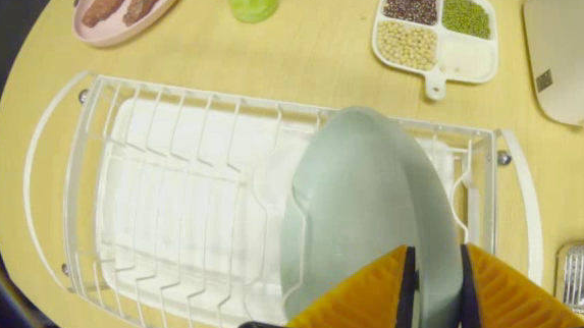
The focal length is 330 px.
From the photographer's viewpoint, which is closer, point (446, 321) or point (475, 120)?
point (446, 321)

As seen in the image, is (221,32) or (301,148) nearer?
(301,148)

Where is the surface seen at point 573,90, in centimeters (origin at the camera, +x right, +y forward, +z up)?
(30.1, 25.3, 9.0)

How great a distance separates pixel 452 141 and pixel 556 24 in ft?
0.729

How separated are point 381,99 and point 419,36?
0.120 m

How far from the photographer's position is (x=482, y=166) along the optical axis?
32.7cm

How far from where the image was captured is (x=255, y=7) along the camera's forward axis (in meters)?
0.372

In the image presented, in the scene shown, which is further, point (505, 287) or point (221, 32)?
point (221, 32)

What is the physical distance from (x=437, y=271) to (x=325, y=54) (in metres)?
0.345

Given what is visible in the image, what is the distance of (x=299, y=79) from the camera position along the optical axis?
1.242 feet

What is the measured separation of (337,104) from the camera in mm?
365

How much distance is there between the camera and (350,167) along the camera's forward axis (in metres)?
0.230

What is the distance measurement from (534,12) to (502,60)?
101 millimetres

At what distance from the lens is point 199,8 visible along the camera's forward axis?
42.8cm

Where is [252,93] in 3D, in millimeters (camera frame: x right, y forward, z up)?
(-51, 379, 90)

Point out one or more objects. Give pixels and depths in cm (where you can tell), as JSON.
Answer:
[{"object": "pale green plate", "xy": [364, 207], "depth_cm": 21.6}, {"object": "light wooden table", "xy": [308, 44], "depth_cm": 39.2}, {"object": "white wire dish rack", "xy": [186, 197]}]

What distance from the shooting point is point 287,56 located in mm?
390

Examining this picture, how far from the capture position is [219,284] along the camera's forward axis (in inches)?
12.59
